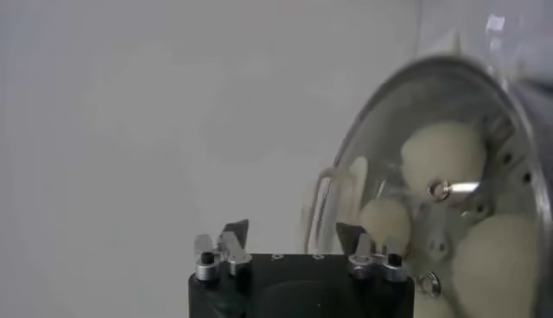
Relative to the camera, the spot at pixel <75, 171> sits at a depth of 19 inches.
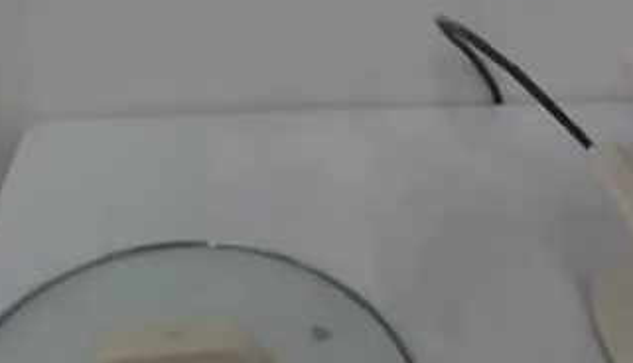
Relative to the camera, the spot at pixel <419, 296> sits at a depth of 17 inches.
